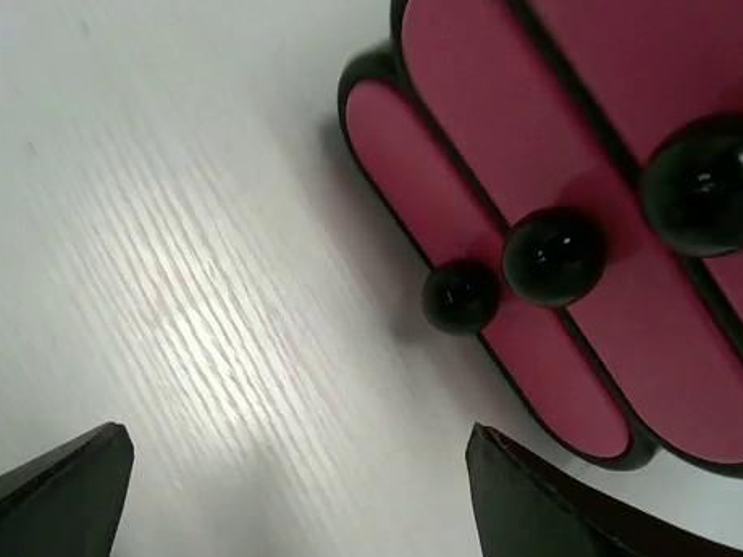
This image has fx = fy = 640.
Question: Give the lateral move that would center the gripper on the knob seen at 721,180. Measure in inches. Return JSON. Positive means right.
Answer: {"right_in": 3.3}

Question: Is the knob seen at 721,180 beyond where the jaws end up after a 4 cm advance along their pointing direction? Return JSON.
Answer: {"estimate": false}

